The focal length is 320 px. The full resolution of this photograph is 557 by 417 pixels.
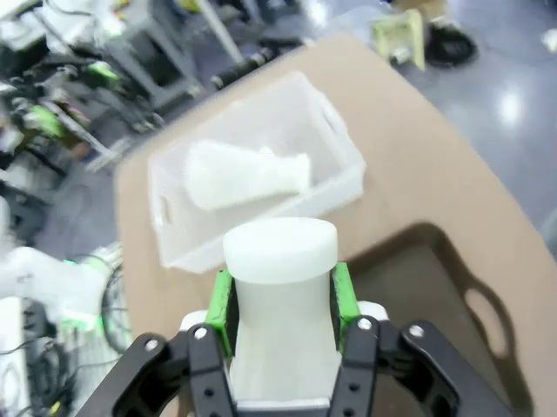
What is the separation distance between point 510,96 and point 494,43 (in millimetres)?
507

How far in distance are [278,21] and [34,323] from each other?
8.675 feet

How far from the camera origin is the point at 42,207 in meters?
2.357

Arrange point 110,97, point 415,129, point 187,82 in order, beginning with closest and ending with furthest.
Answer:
point 415,129 → point 110,97 → point 187,82

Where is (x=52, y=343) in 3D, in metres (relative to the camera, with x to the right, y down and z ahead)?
(-0.631, 0.353, 0.664)

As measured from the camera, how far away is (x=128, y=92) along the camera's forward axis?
6.819 ft

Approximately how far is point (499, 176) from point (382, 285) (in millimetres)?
1218

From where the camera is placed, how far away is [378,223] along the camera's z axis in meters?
0.396

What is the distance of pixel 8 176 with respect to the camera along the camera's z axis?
94.52 inches

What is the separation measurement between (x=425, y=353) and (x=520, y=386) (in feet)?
0.954

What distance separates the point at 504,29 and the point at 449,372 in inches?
95.47

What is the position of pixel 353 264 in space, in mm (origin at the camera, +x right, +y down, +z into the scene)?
(89, 58, 370)

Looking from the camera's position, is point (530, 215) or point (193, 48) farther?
point (193, 48)

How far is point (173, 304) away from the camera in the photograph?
1.479ft

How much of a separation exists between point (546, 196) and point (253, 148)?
134.0 cm

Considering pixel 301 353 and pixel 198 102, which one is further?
pixel 198 102

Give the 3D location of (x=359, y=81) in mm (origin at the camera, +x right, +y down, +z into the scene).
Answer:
(142, -240, 511)

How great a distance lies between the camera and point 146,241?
52.5 cm

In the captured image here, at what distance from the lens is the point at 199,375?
8.4 centimetres

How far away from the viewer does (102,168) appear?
7.400 feet

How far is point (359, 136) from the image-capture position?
463mm

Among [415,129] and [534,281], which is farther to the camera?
[415,129]

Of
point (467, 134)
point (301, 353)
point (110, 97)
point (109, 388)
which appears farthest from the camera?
point (110, 97)
